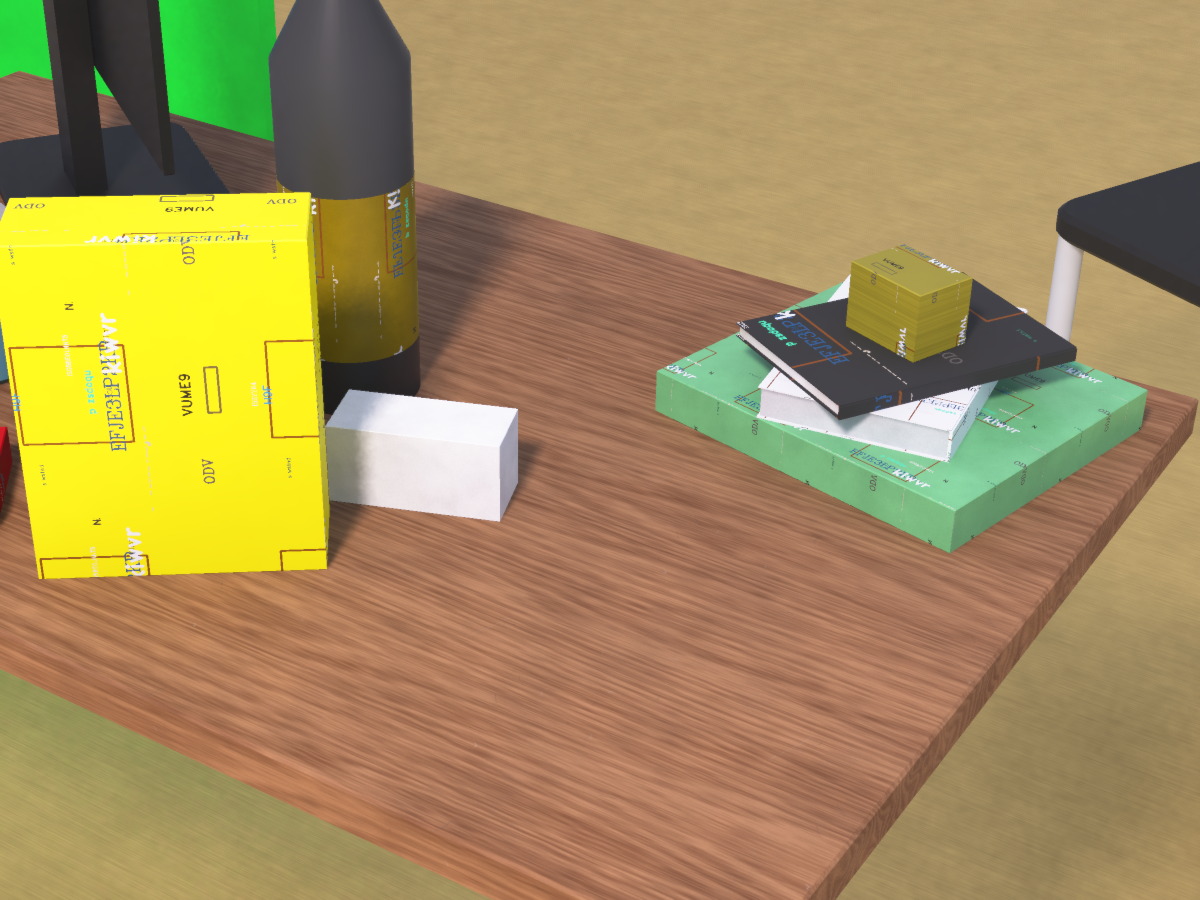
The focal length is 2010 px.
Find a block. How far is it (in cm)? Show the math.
Location: (422, 455)
Opposite edges: (414, 510), (427, 399)
Apparent size = √((427 − 414)² + (510 − 399)²) = 112 px
Actual size ≈ 6.9 cm
Distance = focal length × actual size / apparent size = 2010 × 6.9 / 112 = 123.8 cm
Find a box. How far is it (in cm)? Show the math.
Location: (908, 302)
Opposite edges: (850, 274), (965, 331)
Apparent size = √((965 − 850)² + (331 − 274)²) = 128 px
Actual size ≈ 8.2 cm
Distance = focal length × actual size / apparent size = 2010 × 8.2 / 128 = 128.8 cm
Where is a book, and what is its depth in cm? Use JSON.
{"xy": [888, 377], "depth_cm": 125.9}
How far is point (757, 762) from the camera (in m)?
1.03
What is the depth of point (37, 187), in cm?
162.4
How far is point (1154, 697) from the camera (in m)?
2.13
